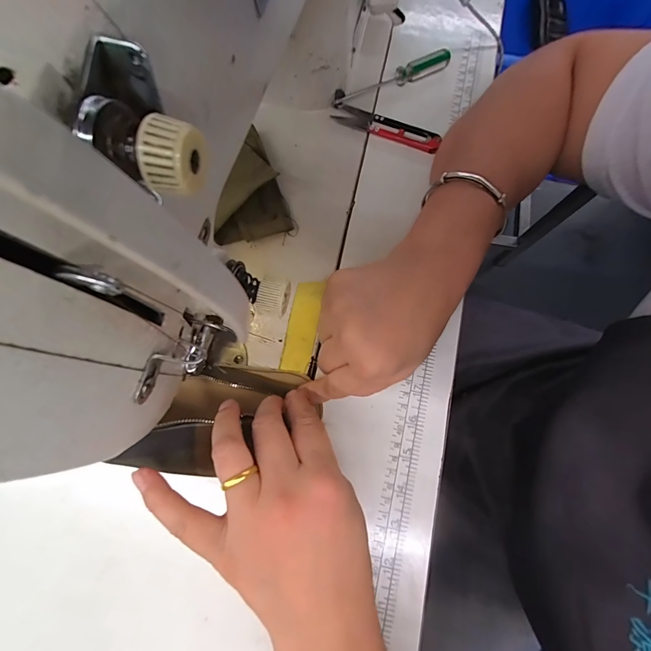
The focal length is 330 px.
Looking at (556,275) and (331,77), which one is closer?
(331,77)

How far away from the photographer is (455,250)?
0.22 m

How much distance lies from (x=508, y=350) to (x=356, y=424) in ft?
0.85

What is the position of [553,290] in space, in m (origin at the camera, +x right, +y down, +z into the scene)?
(0.729, -0.110, 1.056)

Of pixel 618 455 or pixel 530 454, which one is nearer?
pixel 618 455

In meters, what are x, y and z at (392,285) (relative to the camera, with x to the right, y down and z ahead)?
(0.043, -0.025, 0.213)

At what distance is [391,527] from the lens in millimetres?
245

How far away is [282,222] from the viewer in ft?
0.98

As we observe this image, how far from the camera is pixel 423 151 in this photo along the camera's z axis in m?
0.32

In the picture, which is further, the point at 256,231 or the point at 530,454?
the point at 530,454

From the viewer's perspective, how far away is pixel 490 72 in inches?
13.66

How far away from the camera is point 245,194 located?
0.29 metres

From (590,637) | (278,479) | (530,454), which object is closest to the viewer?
(278,479)

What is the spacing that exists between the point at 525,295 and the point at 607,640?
41.62 inches

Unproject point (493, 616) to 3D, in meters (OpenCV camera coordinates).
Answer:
(0.167, 0.289, 0.328)

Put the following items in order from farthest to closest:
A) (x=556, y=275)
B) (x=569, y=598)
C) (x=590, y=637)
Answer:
(x=556, y=275) → (x=569, y=598) → (x=590, y=637)

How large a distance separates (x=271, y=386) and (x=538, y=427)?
0.869 ft

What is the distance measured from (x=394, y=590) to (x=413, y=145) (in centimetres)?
37.2

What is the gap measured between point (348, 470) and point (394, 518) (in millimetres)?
47

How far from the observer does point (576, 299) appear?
3.409 ft

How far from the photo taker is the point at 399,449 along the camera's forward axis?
258 mm

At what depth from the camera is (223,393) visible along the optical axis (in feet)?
0.86

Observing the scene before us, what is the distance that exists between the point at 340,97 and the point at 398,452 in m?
0.33
